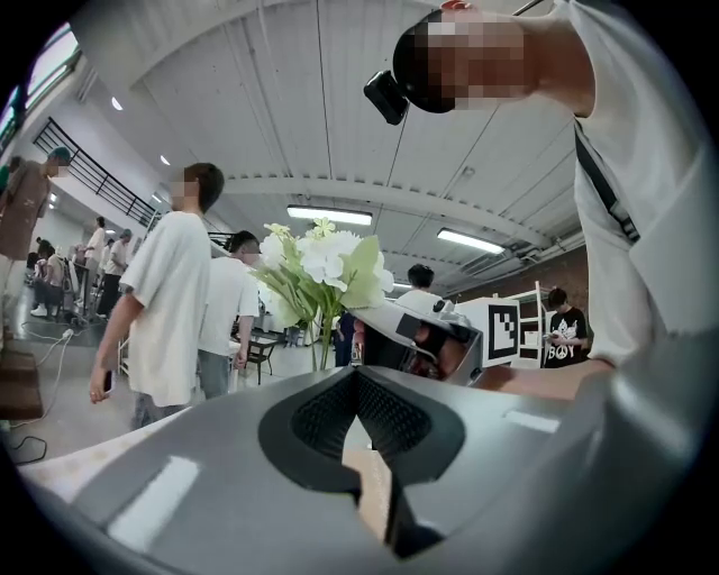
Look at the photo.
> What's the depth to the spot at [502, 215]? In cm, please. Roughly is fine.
It's roughly 204 cm from the lens.
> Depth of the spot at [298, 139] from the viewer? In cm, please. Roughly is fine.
144 cm, roughly.
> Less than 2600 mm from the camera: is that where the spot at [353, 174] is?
Yes
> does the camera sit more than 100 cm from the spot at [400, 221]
Yes
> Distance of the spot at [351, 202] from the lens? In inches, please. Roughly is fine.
Estimated at 97 in.
